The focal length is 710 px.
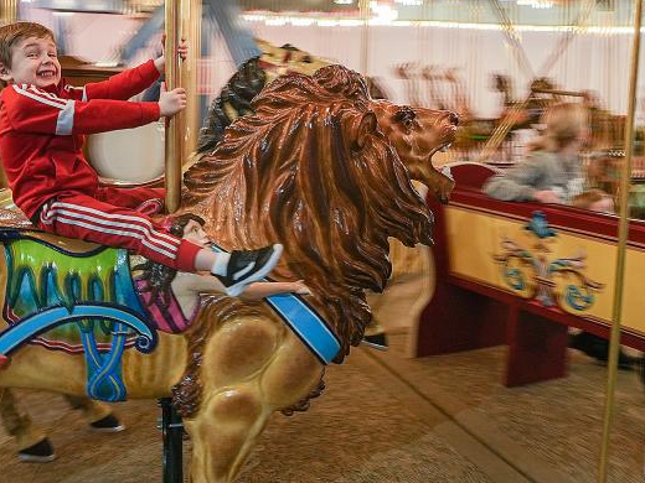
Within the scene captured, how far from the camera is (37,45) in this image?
1834mm

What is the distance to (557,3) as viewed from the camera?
8.59m

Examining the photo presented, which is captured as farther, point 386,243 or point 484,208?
point 484,208

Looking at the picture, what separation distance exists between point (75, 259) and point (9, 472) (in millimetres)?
1252

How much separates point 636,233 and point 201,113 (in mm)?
4751

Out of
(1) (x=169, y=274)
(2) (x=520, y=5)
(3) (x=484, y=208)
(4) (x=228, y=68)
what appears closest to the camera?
(1) (x=169, y=274)

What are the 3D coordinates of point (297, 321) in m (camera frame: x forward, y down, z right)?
(1.93, 0.21, -0.07)

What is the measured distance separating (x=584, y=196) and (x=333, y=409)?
1919 mm

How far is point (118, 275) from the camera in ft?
6.12

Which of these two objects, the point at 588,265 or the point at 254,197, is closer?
the point at 254,197

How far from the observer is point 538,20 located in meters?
9.23

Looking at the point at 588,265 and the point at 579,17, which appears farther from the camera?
the point at 579,17

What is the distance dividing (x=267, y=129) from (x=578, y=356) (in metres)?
3.18

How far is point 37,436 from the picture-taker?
2.75 meters

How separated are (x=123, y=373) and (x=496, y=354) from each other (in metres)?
2.85

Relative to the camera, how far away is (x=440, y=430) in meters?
3.17

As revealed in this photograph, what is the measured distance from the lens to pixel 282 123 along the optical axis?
1955 millimetres

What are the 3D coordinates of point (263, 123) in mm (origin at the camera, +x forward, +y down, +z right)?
(1983, -340, -170)

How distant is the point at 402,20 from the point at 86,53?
4504 millimetres

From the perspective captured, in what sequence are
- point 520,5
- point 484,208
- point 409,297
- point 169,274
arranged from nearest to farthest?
point 169,274 → point 484,208 → point 409,297 → point 520,5

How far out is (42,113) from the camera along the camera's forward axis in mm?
1763

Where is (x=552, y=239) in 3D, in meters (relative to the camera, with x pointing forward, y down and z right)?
(3.44, -0.02, 1.08)

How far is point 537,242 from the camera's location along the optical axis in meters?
3.52
